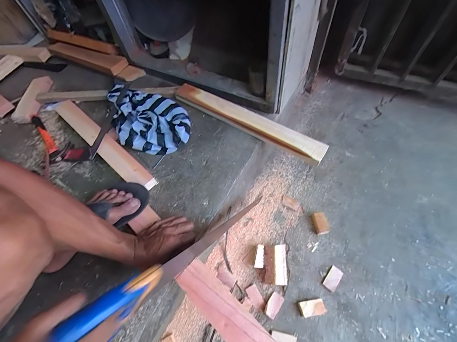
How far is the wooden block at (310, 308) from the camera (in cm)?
50.8
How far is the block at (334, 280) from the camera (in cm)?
54.2
